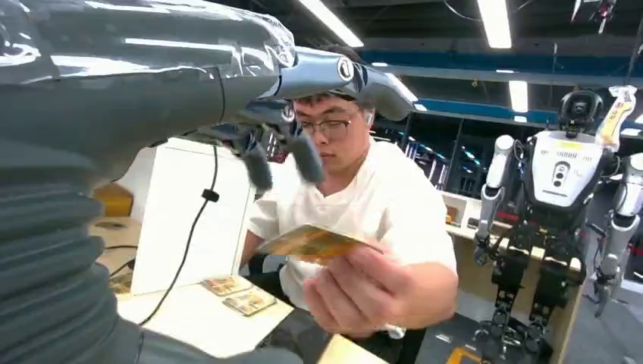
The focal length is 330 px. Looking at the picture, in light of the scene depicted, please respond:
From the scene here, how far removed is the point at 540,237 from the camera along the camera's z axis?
5.704 ft

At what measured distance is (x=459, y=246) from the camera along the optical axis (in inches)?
100.34

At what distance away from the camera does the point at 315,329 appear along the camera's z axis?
504 millimetres

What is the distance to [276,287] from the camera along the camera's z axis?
98.2 cm

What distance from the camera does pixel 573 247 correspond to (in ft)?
5.473

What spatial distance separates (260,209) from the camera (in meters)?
0.963

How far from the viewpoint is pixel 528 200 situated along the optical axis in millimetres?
1730

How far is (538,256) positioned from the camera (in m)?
1.850

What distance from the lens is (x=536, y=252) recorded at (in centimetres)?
185.9
